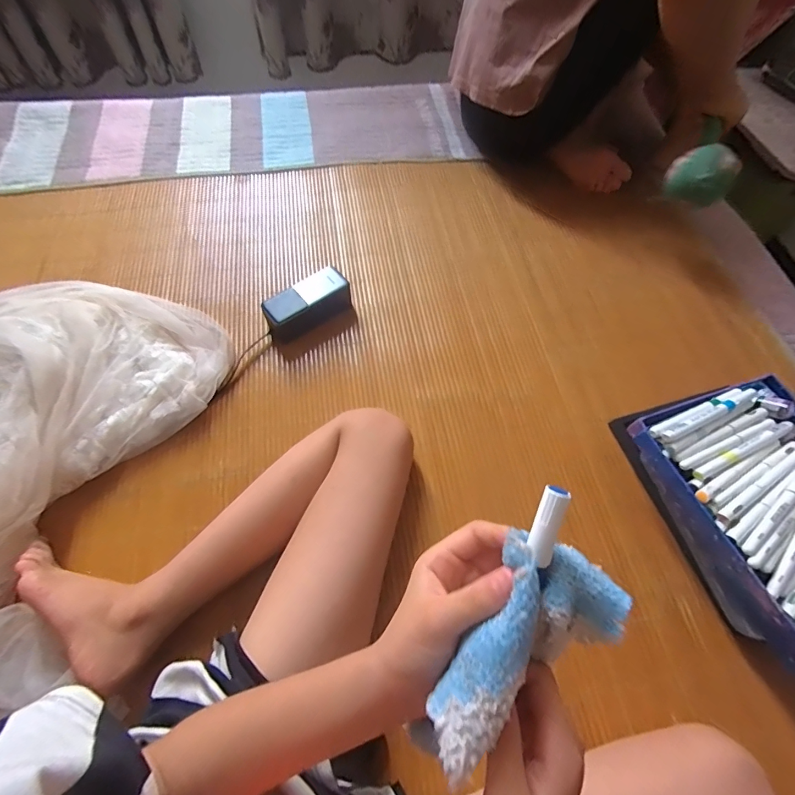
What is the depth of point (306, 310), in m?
0.59
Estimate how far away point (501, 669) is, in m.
0.16
